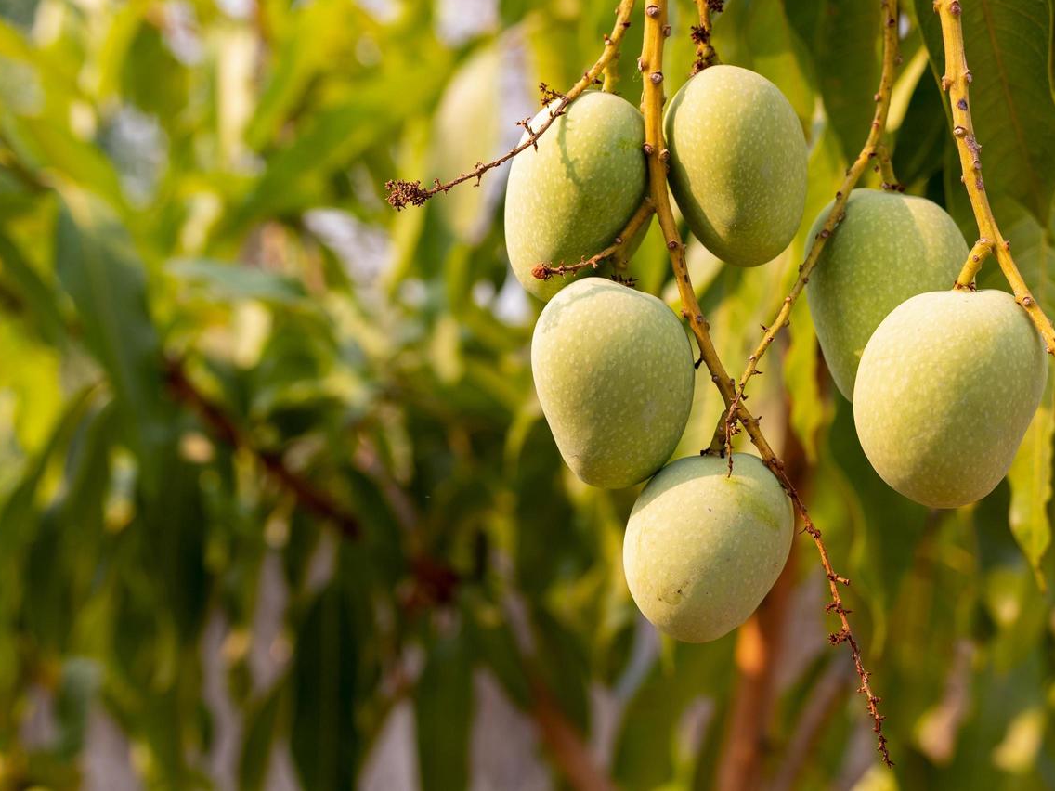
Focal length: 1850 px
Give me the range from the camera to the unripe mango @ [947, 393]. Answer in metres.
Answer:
0.659
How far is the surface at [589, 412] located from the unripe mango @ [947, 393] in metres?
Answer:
0.131
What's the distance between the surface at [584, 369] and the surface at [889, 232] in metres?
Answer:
0.129
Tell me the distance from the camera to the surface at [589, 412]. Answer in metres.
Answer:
0.693
